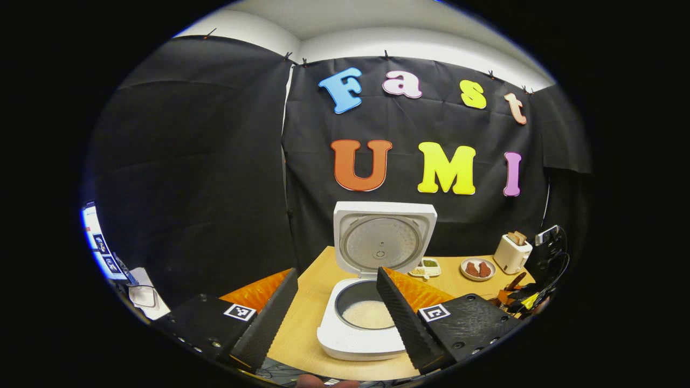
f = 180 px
* **depth to the spot at pixel (245,169):** 698 millimetres
* **the spot at pixel (401,161) → the spot at pixel (310,261) length:** 858 millimetres
* **depth reading for the spot at pixel (401,161):** 826 millimetres
* **the spot at pixel (418,223) depth (from camera):** 339 millimetres
* **depth at the spot at pixel (256,149):** 740 millimetres
* **the spot at pixel (256,160) compared to the spot at pixel (310,261), nearer:** The spot at pixel (256,160)
* **the spot at pixel (424,101) range from camera:** 725 millimetres
